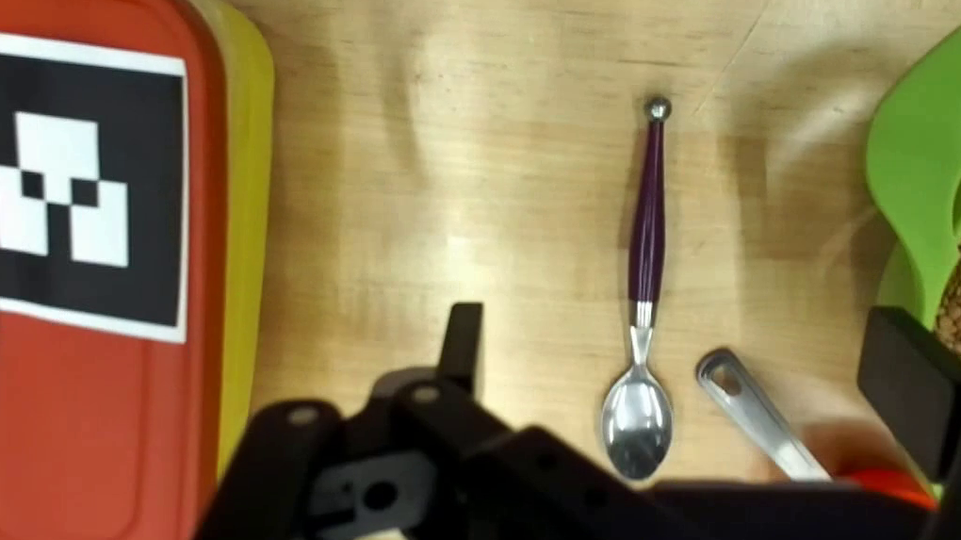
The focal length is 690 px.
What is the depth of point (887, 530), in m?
0.088
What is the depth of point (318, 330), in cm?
30.9
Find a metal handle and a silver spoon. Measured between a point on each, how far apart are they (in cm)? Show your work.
Metal handle: at (647, 245), depth ≈ 29.1 cm
Silver spoon: at (635, 415), depth ≈ 31.1 cm
Gap in the image plane ≈ 7.6 cm
Depth gap = 31.1 - 29.1 = 2.0 cm
Distance = sqrt(gap in the image plane^2 + depth gap^2) = sqrt(7.6^2 + 2.0^2) = 7.9 cm
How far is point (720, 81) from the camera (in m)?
0.279
